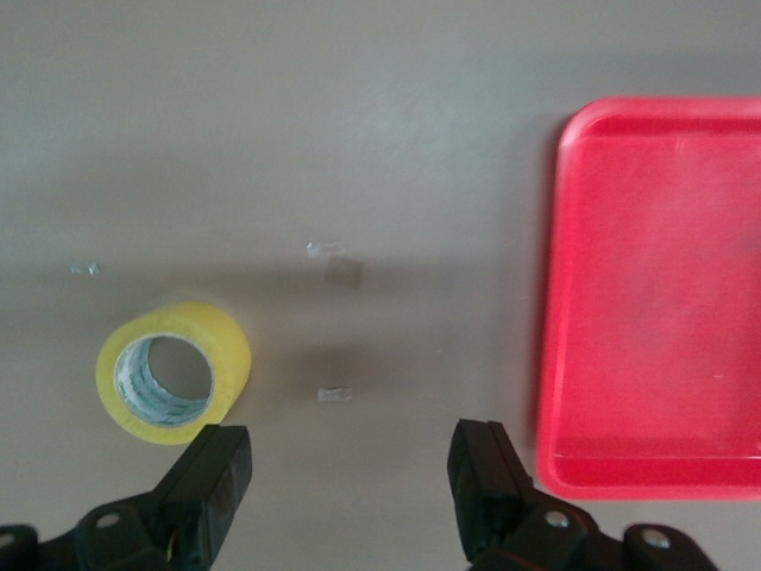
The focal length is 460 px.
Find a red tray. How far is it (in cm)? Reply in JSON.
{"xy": [571, 299], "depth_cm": 39.1}
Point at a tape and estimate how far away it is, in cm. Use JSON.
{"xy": [173, 371], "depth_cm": 40.7}
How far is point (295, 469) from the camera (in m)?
0.43
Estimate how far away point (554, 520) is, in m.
0.12
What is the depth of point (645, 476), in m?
0.41
